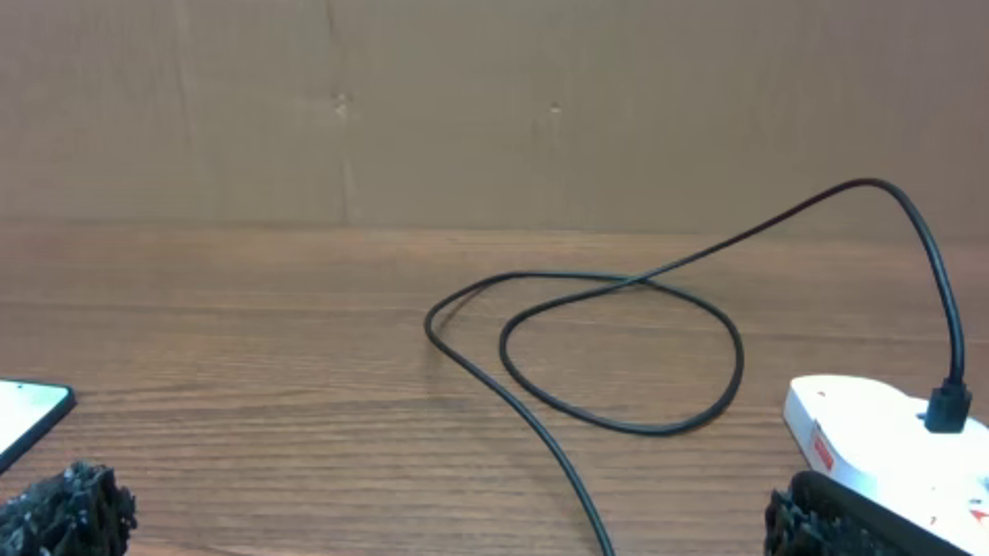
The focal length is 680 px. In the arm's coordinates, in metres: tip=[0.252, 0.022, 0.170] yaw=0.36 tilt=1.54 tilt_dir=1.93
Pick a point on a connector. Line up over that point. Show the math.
Connector: at (948, 403)
Going straight down, the gripper lands: below the image
Offset right in the image: about 0.203 m
Offset up in the image: about 0.153 m
Image right, in the arm's axes = (cos(yaw), sin(yaw)) = (cos(0.36), sin(0.36)) = (0.936, 0.352)
Image up, in the arm's axes = (-sin(yaw), cos(yaw)) = (-0.352, 0.936)
Move = offset right * image right + offset up * image up = 0.203 * (0.936, 0.352) + 0.153 * (-0.352, 0.936) = (0.136, 0.215) m
Goal = tip + move = (0.252, 0.022) + (0.136, 0.215) = (0.388, 0.237) m
Distance to move = sqrt(0.136^2 + 0.215^2) = 0.254 m
Lined up before moving (within 0.02 m)? 0.254 >= 0.02, so no
